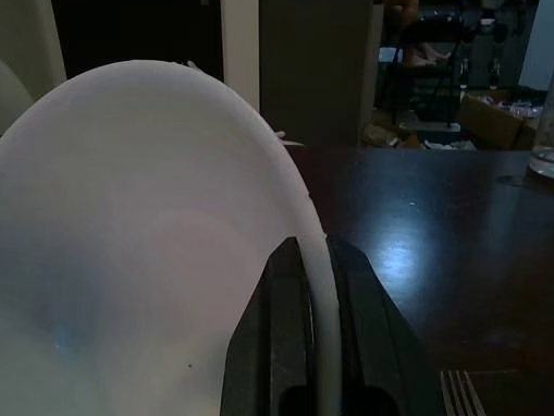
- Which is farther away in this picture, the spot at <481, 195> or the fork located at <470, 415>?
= spot at <481, 195>
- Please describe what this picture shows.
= A dark gripper holds a large white dish by its rim above a dark, glossy table, with a fork at the bottom edge and a clear glass at the right edge.
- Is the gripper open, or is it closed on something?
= The gripper is closed on the rim of a white dish.
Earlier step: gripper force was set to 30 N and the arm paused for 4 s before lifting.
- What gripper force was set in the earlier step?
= The gripper force was set to 30 N.
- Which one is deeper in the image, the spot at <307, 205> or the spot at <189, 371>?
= spot at <189, 371>
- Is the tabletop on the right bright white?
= No, it is dark.
